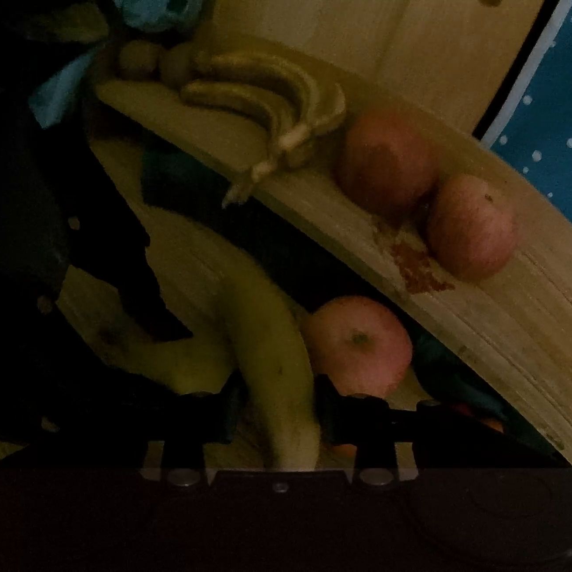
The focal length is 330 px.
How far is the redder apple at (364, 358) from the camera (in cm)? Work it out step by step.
True span ≈ 6.2 cm
Edges: (326, 303), (388, 392)
Span in the image = √((388 - 326)² + (392 - 303)²) = 108 px
Distance from the camera = focal length · true span / span in the image = 330 · 6.2 / 108 = 18.9 cm
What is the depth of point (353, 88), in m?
0.213
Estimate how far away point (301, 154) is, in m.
0.204
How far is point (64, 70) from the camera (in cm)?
22.0
